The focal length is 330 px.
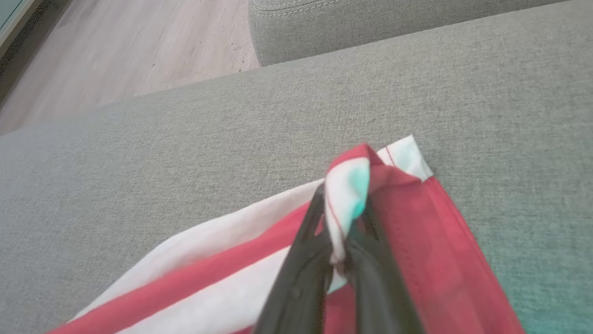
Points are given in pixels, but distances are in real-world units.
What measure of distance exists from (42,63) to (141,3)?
2.194 ft

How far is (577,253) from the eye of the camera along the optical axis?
9.2 centimetres

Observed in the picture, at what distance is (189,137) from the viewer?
0.741 feet

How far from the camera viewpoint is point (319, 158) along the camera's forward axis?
160mm

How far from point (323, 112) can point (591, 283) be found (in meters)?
0.133

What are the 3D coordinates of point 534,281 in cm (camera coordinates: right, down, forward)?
(7.4, 3.6, 9.4)

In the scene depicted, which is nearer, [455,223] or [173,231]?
[455,223]

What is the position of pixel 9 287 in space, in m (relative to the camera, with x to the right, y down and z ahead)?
(-0.192, 0.081, 0.238)

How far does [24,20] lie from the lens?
5.919 feet

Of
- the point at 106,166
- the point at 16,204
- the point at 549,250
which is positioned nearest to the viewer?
the point at 549,250

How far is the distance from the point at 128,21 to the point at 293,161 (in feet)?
5.161

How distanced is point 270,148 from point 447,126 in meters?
0.091

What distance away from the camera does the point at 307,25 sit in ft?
1.084

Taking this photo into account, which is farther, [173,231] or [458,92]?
[173,231]

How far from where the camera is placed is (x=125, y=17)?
1.481 metres

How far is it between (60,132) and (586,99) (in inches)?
15.86

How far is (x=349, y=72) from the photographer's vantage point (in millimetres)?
189

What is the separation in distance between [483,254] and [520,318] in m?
0.022

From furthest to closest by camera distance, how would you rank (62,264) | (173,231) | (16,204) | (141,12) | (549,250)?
(141,12)
(16,204)
(62,264)
(173,231)
(549,250)

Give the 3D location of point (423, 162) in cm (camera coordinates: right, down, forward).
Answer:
(5.1, -0.2, 12.9)

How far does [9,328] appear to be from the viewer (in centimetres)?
21.5

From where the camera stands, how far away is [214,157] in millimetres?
200
